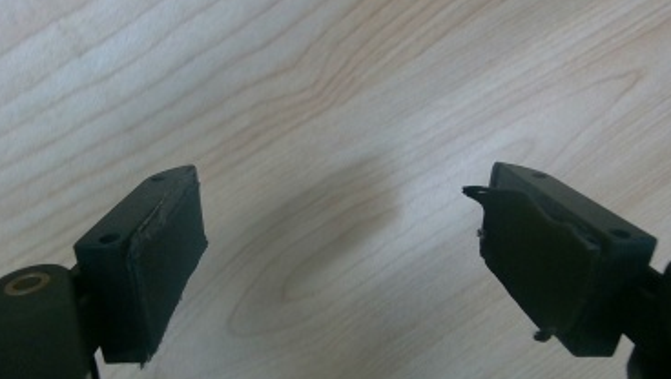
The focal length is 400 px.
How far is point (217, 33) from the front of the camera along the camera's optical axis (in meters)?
0.125

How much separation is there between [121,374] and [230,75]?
0.347ft

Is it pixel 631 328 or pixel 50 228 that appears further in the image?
pixel 50 228

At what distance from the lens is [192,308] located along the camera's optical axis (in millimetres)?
130

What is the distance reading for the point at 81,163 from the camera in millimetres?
121

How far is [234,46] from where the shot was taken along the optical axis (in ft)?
0.415

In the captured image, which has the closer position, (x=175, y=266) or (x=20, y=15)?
(x=175, y=266)

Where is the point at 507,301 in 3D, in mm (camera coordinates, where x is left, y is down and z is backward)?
(-64, 42, -148)

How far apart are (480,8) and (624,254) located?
10.1 cm

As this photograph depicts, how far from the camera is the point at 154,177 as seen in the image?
93 mm

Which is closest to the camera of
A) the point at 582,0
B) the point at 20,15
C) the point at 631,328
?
the point at 631,328

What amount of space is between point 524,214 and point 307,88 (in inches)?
3.02

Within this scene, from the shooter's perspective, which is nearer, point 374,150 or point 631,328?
point 631,328

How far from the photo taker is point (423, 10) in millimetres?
136

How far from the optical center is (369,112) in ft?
0.444

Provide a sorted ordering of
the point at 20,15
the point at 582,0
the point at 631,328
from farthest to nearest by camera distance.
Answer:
the point at 582,0
the point at 20,15
the point at 631,328

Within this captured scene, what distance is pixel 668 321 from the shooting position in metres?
0.064

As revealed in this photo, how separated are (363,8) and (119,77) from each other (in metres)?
0.082

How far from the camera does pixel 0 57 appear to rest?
11.5 centimetres

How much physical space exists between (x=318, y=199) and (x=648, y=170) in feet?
0.414

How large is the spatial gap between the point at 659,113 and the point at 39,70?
0.215m

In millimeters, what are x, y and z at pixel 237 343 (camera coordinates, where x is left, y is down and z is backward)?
(34, 53, -133)

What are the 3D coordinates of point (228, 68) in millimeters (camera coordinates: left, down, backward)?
(34, -39, -127)
